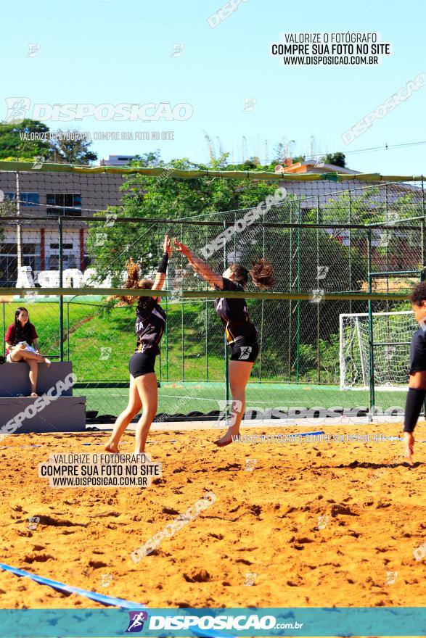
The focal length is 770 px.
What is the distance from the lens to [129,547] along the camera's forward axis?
4855 mm

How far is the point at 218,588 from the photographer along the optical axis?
4059mm

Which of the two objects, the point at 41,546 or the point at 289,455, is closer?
the point at 41,546

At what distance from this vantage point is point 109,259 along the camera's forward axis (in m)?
17.3

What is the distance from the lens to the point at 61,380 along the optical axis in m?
11.2

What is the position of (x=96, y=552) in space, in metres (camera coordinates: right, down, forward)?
(-0.72, 1.44, 4.71)

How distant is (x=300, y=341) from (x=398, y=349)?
266 cm

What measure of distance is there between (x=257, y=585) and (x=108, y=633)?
93 cm

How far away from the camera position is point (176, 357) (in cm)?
2094

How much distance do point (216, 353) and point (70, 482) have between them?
1357 cm

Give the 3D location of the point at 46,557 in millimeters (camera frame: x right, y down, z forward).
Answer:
(-1009, 1447, 4645)

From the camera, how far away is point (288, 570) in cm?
436

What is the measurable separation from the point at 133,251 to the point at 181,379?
4.30m

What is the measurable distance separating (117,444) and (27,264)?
2252cm

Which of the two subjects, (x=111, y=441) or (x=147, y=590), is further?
(x=111, y=441)

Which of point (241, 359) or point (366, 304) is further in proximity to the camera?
point (366, 304)

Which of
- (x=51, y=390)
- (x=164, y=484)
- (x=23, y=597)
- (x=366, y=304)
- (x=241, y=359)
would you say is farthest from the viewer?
(x=366, y=304)

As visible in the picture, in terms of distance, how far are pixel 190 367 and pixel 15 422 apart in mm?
9745

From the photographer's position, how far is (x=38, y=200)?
42.3 metres

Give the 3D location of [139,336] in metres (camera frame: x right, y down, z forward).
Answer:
(-0.72, 0.17, 7.53)

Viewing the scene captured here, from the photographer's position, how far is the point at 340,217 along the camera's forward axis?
23.9 meters

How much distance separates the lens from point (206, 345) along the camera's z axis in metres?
18.8

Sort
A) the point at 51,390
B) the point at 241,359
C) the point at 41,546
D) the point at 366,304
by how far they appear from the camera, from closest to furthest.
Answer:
the point at 41,546 < the point at 241,359 < the point at 51,390 < the point at 366,304
